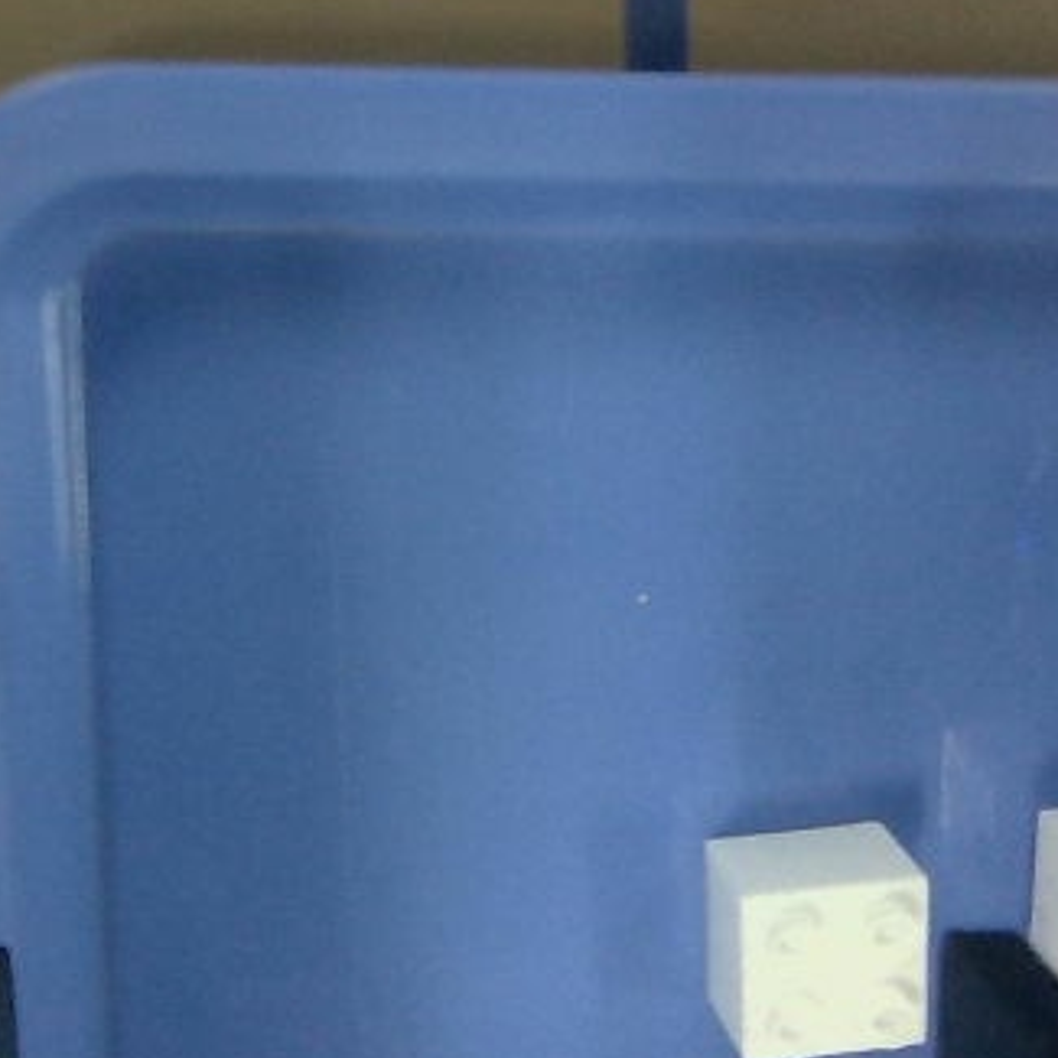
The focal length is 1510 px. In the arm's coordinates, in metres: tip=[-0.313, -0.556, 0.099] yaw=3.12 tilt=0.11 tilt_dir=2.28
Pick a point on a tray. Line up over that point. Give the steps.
Tray: pixel (450, 493)
Going straight down, the gripper lands at: (377, 641)
Gap right in the image ≈ 0.012 m
Gap up in the image ≈ 0.027 m
Image right, in the arm's axes = (cos(yaw), sin(yaw)) = (cos(3.12), sin(3.12)) = (-1.000, 0.022)
Image up, in the arm's axes = (-sin(yaw), cos(yaw)) = (-0.022, -1.000)
Move = gap right * image right + gap up * image up = 0.012 * (-1.000, 0.022) + 0.027 * (-0.022, -1.000) = (-0.013, -0.027) m
Goal = tip + move = (-0.313, -0.556) + (-0.013, -0.027) = (-0.326, -0.583) m
Length of the move = sqrt((-0.013)^2 + (-0.027)^2) = 0.030 m
Lined up before the move (within 0.02 m)? 0.030 >= 0.02, so no
